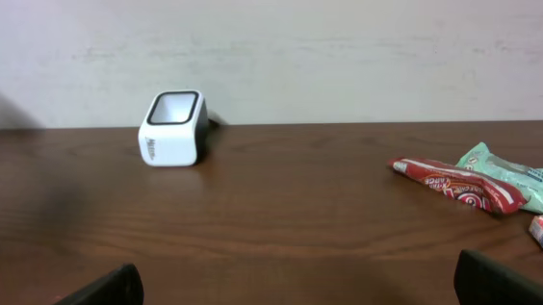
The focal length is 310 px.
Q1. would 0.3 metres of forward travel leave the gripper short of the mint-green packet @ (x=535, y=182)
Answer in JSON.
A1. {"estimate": false}

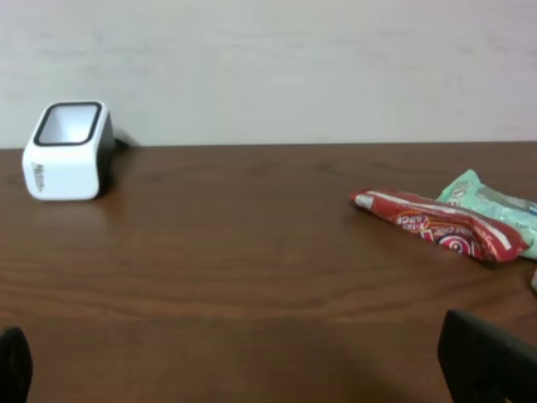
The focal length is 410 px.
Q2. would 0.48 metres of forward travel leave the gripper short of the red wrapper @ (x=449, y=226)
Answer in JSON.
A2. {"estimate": false}

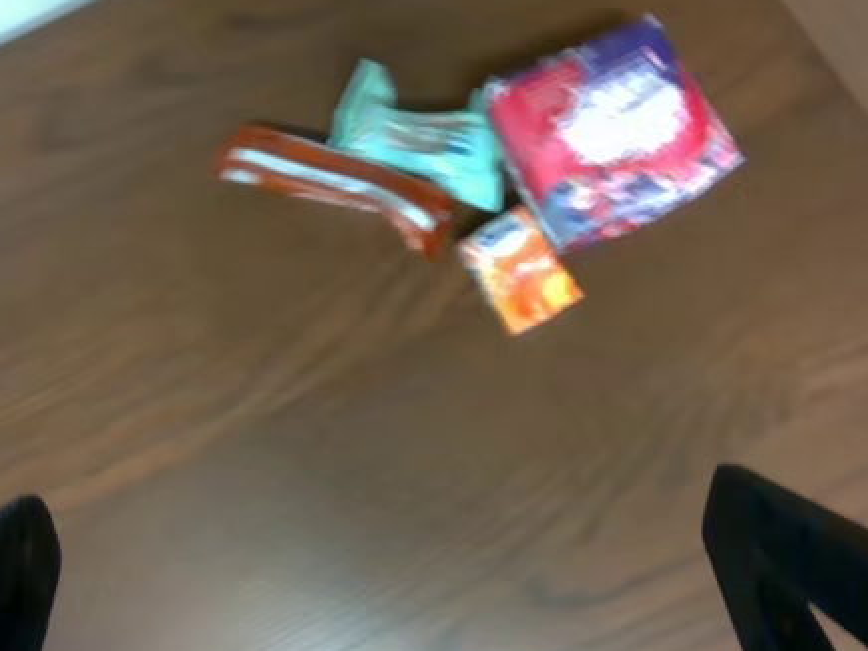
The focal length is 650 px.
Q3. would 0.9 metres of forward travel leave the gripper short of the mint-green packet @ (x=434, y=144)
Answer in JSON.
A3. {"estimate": false}

